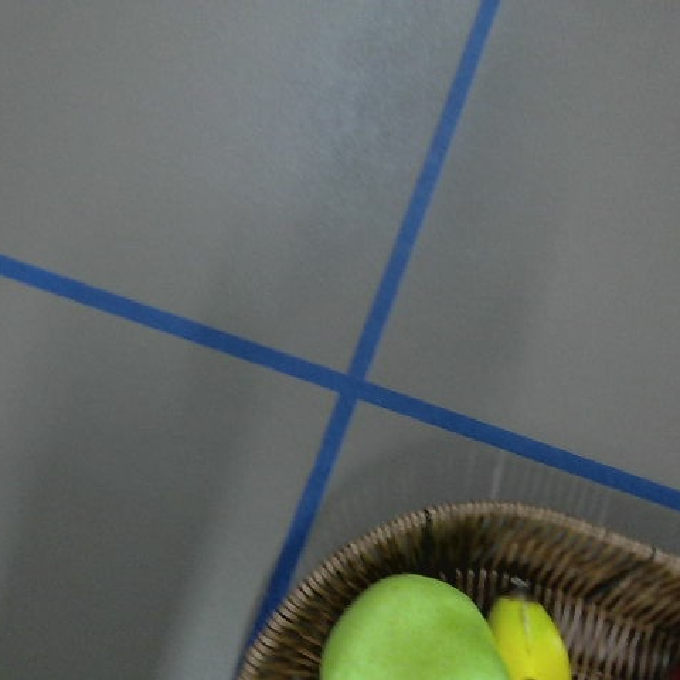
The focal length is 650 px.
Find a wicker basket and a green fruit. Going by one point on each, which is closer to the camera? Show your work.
Wicker basket: pixel (629, 602), depth ≈ 30.1 cm
Green fruit: pixel (412, 626), depth ≈ 26.0 cm
Compare the depths: 26.0 < 30.1
Answer: green fruit
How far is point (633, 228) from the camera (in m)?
0.353
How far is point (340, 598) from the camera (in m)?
0.284
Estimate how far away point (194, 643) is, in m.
0.312
